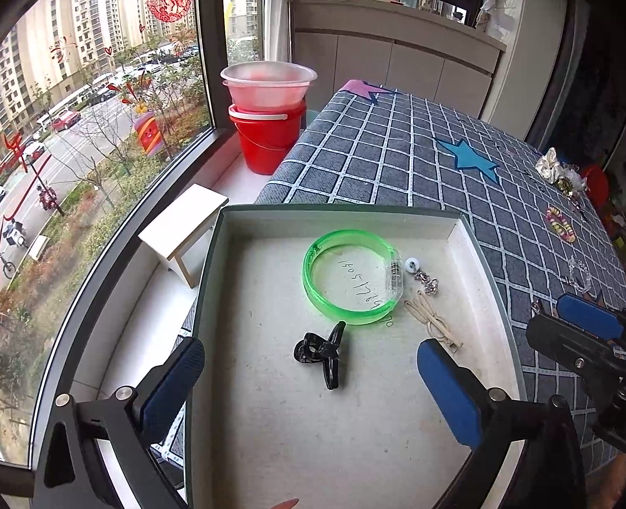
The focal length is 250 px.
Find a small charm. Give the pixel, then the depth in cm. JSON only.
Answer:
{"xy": [424, 278], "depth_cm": 19.3}

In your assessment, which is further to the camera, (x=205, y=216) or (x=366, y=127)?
(x=205, y=216)

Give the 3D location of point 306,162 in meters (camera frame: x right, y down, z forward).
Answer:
(-0.007, -0.107, 0.282)

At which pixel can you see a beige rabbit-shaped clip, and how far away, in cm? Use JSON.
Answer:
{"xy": [431, 320], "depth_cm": 17.1}

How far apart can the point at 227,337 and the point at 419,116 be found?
49.8 centimetres

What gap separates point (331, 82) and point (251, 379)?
5.034ft

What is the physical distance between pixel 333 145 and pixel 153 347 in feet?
2.564

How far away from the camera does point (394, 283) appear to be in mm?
175

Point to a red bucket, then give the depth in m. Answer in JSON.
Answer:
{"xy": [270, 140], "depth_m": 0.993}

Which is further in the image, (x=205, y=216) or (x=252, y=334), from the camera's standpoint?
(x=205, y=216)

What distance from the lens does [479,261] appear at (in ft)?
0.576

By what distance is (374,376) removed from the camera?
147 mm

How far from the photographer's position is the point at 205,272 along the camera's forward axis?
15.5cm

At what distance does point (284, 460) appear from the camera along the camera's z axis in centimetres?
11.3

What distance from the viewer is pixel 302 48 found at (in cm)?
107.3

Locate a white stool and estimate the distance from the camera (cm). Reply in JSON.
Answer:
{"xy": [183, 227], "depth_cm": 70.4}

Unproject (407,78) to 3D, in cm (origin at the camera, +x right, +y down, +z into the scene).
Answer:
(51.7, -97.0, 108.4)

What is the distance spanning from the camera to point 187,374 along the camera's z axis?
8.3 cm

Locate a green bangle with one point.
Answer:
[312,281]

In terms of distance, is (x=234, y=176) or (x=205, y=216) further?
(x=234, y=176)

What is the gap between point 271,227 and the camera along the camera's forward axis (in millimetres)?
205

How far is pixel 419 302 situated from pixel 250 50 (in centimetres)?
149.8

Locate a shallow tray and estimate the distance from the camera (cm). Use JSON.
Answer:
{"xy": [340, 209], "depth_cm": 19.8}
